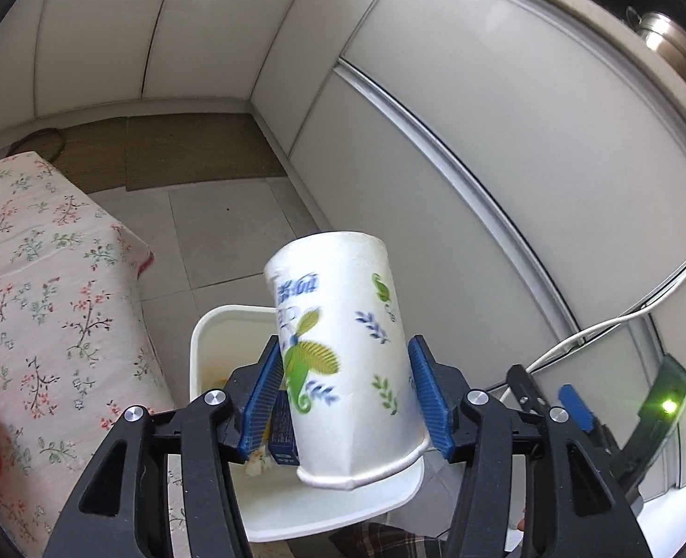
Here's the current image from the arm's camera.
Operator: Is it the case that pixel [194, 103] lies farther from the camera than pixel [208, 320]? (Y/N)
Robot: Y
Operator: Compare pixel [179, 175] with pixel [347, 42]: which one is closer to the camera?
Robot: pixel [347, 42]
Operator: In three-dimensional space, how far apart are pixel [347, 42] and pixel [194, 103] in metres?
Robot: 0.600 metres
